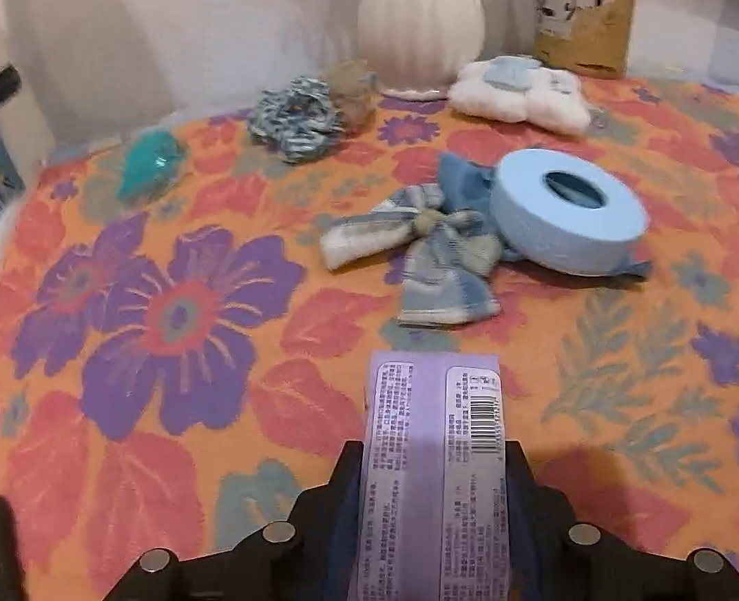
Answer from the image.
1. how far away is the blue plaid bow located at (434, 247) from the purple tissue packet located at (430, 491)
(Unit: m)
0.093m
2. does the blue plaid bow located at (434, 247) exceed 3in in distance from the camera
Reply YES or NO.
YES
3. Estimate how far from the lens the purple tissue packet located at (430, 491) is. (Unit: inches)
3.7in
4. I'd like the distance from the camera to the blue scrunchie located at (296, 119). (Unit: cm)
23.6cm
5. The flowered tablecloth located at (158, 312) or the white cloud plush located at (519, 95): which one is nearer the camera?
the flowered tablecloth
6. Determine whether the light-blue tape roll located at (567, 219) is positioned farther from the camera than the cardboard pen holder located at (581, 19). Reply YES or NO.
NO
